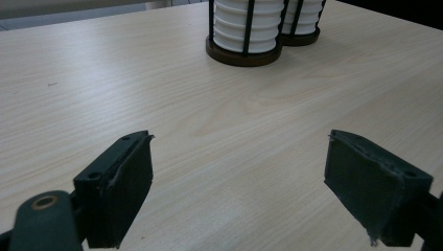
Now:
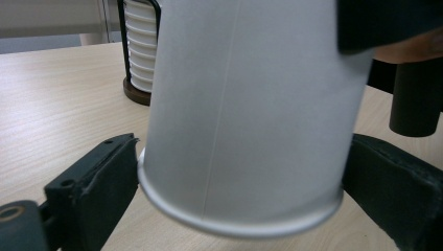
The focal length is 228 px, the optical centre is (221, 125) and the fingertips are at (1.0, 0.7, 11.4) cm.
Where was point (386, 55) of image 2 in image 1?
out of view
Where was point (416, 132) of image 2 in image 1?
out of view
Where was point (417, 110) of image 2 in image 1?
out of view
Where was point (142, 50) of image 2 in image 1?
[232, 4]
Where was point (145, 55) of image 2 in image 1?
[235, 10]
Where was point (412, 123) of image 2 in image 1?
out of view
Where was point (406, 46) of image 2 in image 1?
out of view
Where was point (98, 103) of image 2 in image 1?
[178, 63]
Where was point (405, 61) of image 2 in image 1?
out of view
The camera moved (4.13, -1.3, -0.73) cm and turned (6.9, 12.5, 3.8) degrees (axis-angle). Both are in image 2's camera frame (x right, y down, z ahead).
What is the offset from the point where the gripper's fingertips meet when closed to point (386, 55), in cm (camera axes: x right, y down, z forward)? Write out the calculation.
Match in image 1: out of view, so can't triangulate
Estimated depth ≈ 12.4 cm
Right of the camera ≈ 9.1 cm
Down from the camera ≈ -3.9 cm
From the fingertips = (right, down, depth) − fingertips = (9.1, -3.9, 12.4) − (1.0, 0.7, 11.4) = (8.1, -4.6, 1.0) cm
If I closed now, would that point be between the fingertips? no
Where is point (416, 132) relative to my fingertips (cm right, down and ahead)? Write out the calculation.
Match in image 1: out of view, so can't triangulate
Estimated depth ≈ 14.3 cm
Right of the camera ≈ 12.4 cm
Down from the camera ≈ 0.4 cm
From the fingertips = (right, down, depth) − fingertips = (12.4, 0.4, 14.3) − (1.0, 0.7, 11.4) = (11.4, -0.3, 2.9) cm
If I closed now, would that point be between the fingertips? no
